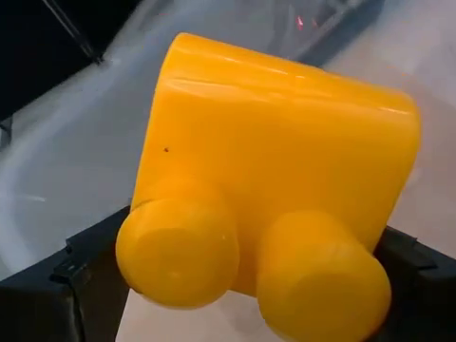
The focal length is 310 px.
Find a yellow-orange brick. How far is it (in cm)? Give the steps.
Position in the image: (266, 180)
Opposite edges: (246, 293), (307, 66)
Apparent size = √((307 - 246)² + (293 - 66)²) = 235 px
True size ≈ 6.1 cm
Distance = focal length · true size / apparent size = 310 · 6.1 / 235 = 8.0 cm
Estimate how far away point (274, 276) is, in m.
0.066
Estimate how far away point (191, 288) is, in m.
0.067
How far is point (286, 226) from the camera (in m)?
0.073
